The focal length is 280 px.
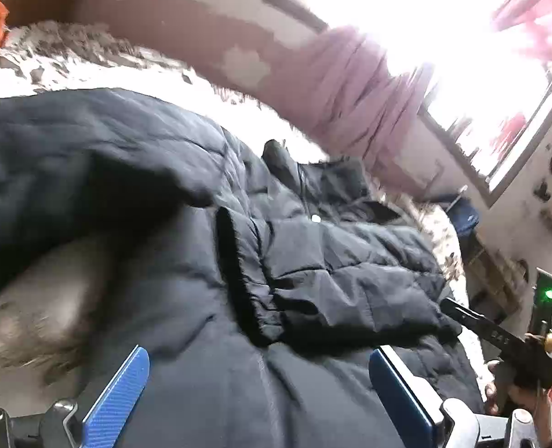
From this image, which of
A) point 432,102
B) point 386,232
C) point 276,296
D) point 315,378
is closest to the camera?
point 315,378

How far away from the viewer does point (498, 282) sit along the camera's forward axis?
4.453 feet

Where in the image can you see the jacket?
(217,294)

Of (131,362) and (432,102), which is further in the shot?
(432,102)

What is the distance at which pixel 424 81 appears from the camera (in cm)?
108.9

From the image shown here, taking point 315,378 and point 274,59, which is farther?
point 274,59

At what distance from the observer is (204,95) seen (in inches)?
22.39

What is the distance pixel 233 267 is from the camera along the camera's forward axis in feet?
0.613

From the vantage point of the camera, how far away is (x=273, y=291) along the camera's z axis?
19.5cm

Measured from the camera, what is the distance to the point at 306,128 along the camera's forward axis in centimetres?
118.2

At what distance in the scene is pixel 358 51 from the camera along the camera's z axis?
3.311 feet

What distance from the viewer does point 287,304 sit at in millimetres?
190

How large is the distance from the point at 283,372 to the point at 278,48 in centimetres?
122.2

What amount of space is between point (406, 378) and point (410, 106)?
137.5cm

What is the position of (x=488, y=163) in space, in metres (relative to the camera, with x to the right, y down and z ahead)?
(1.359, -0.451, 1.404)

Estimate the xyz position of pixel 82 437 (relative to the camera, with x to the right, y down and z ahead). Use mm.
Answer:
(-50, 53, 43)

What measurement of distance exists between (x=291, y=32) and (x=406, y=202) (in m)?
0.912

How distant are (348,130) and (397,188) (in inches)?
16.53
